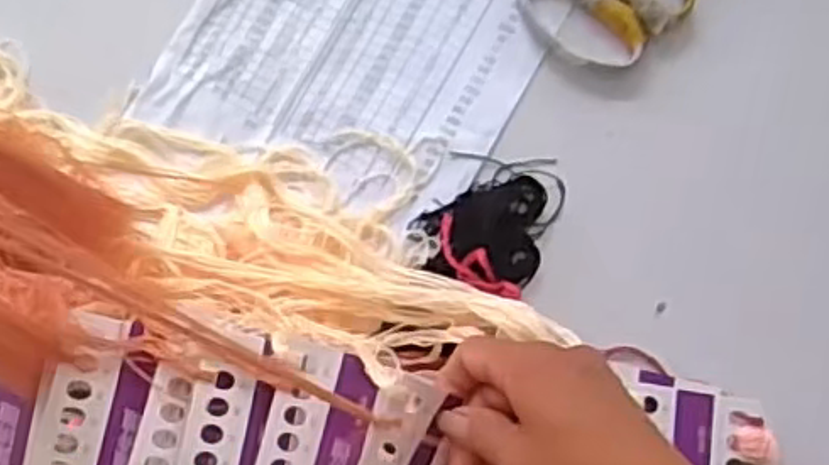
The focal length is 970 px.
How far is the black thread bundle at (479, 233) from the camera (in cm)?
57.1
